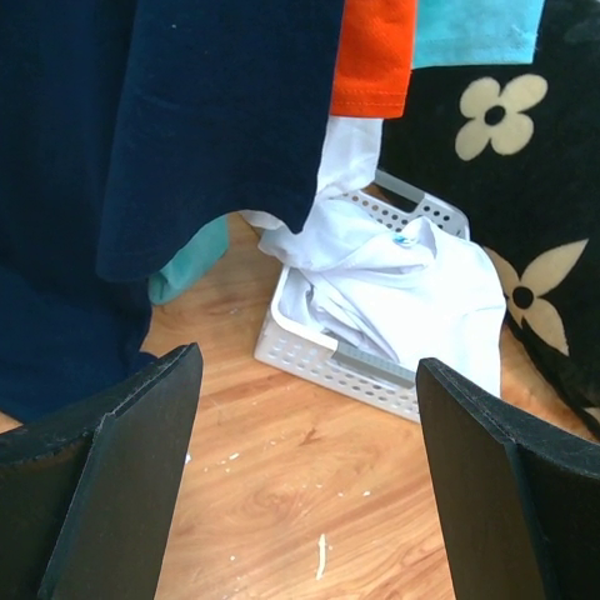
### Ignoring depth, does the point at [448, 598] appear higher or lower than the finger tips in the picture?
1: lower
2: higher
1

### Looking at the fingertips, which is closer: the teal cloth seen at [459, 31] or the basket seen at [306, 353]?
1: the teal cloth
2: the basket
1

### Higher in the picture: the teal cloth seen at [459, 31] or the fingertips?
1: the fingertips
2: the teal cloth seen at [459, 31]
2

